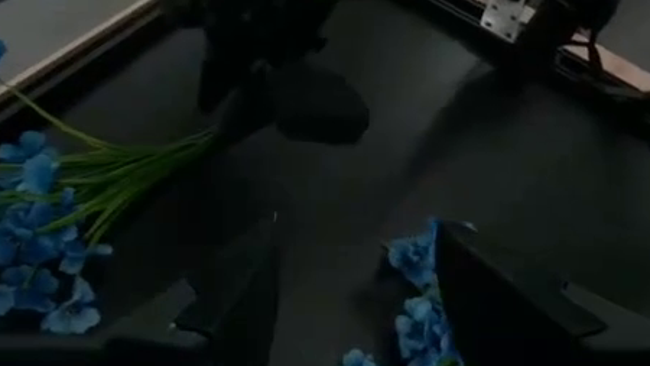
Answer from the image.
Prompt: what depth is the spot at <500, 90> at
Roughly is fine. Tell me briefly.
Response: Depth: 57 cm.

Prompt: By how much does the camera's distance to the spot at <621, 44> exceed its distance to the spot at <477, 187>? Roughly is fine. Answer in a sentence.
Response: Depth difference is 242 cm.

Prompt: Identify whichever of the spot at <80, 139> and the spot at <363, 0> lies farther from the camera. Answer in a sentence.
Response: That's the spot at <363, 0>.

